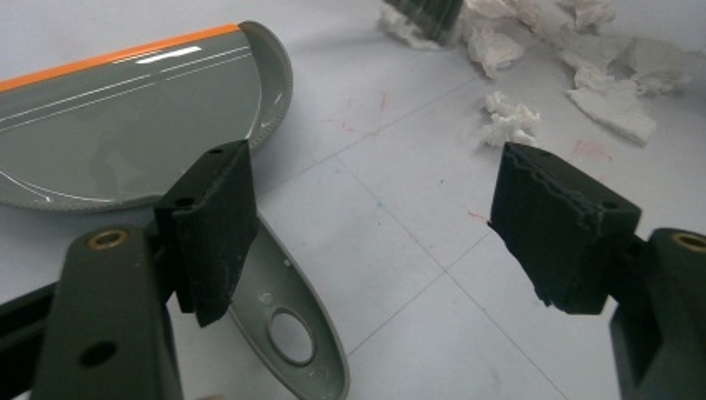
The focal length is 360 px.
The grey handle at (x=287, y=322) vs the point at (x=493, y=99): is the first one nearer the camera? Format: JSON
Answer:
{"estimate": true}
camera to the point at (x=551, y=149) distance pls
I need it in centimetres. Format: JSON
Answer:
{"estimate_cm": 24.5}
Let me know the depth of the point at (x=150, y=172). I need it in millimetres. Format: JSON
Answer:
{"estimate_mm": 197}
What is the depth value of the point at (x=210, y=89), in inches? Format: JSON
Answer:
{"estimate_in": 9.3}
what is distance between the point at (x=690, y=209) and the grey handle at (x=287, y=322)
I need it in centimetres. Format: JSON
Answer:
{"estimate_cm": 26.1}
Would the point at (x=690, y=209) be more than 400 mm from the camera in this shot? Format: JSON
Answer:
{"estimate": false}
